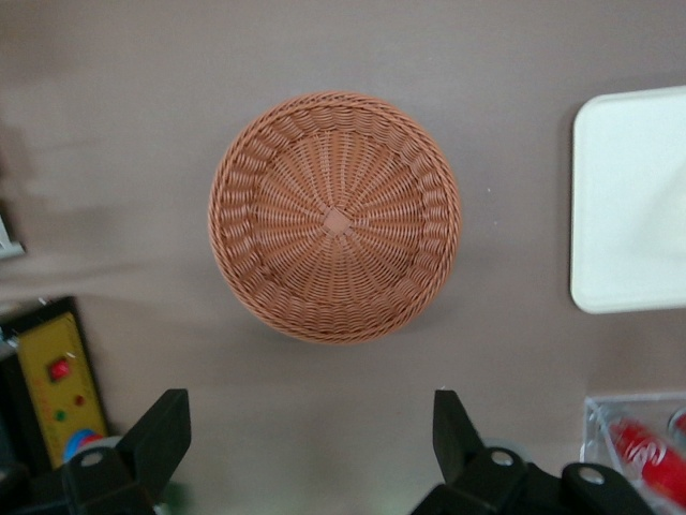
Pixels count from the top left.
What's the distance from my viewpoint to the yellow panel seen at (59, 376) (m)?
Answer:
0.527
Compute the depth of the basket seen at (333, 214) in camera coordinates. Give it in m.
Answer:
0.521
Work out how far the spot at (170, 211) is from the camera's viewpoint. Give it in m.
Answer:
0.545
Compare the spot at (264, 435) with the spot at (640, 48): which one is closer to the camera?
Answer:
spot at (640, 48)
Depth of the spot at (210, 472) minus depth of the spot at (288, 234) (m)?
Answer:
0.093
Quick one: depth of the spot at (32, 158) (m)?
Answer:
0.539
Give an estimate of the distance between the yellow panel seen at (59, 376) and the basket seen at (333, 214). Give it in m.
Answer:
0.406
